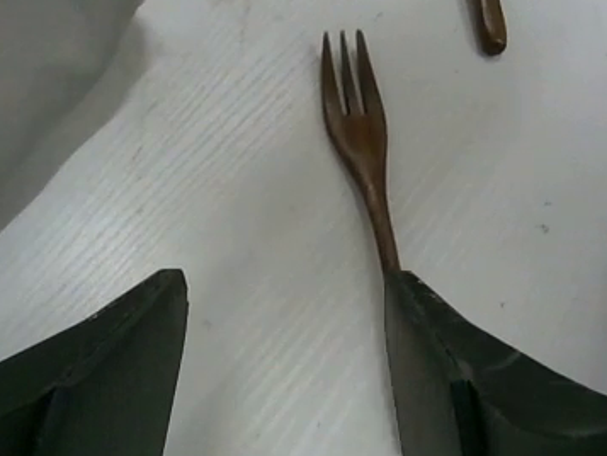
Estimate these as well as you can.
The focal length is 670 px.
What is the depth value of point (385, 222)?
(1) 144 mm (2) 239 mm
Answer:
(2)
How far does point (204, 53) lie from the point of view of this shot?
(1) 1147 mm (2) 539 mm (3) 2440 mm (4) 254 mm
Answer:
(4)
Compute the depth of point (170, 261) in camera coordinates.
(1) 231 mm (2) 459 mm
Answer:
(1)
